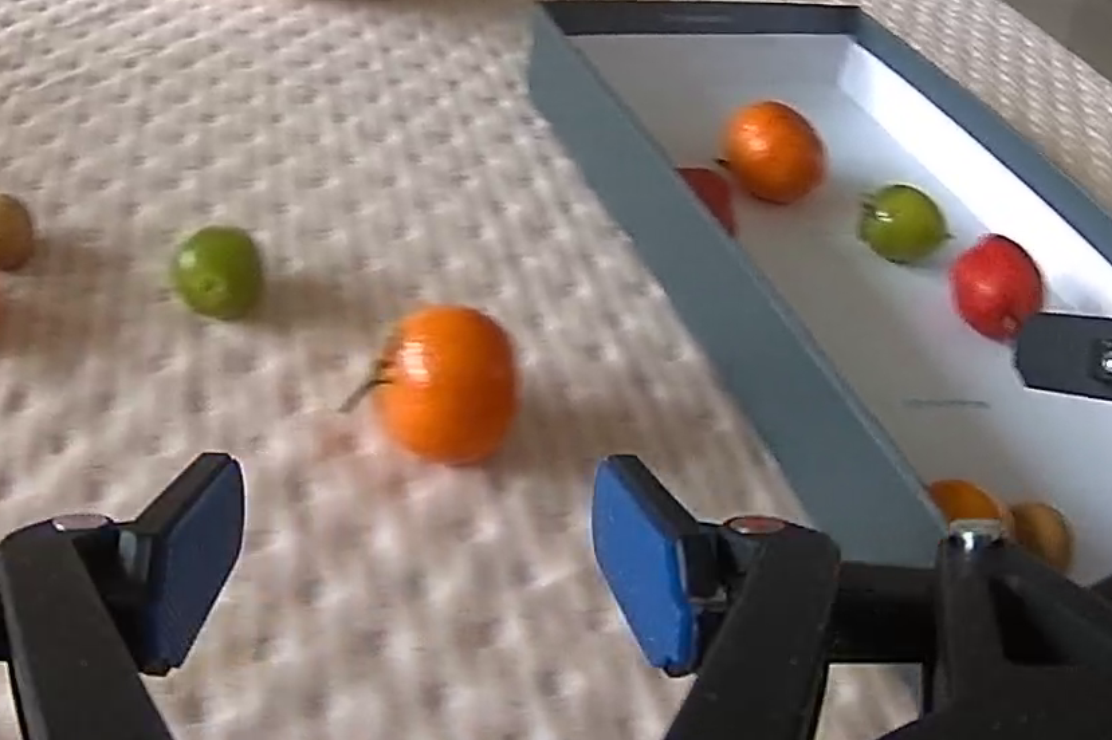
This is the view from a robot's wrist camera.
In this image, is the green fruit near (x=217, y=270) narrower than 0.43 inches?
No.
